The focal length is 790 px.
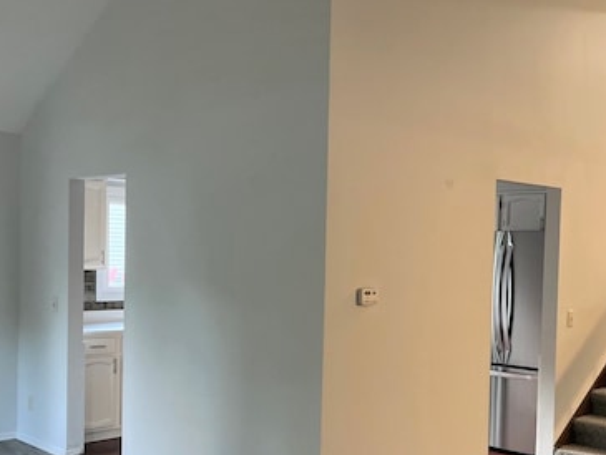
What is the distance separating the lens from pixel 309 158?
379 centimetres

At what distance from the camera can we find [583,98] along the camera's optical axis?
203 inches

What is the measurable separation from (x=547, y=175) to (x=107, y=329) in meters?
3.61

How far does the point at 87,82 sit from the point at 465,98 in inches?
102

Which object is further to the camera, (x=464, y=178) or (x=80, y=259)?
(x=80, y=259)

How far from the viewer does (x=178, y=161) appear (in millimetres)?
4654

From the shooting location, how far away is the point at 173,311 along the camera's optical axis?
15.2 ft

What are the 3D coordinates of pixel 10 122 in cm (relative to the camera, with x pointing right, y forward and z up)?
(-213, 613, 76)

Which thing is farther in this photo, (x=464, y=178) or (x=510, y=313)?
(x=510, y=313)

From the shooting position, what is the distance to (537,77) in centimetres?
483

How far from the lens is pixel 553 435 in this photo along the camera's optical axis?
505 centimetres

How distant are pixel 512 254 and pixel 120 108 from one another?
2844 millimetres

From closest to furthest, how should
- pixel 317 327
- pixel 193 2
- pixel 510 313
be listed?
pixel 317 327 < pixel 193 2 < pixel 510 313

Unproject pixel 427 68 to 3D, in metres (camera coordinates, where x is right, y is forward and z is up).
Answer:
(0.66, 4.16, 0.83)

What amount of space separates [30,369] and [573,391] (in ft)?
13.1

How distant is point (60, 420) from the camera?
5.68m

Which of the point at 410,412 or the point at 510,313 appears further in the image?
the point at 510,313

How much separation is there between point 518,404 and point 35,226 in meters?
3.78

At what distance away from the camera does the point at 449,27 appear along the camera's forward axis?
429 cm

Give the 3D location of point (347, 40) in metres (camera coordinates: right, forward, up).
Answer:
(0.22, 3.78, 0.88)

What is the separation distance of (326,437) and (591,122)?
2946mm

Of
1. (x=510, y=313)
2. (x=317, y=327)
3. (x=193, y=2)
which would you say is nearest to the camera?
(x=317, y=327)

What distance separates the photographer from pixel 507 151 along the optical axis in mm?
4607
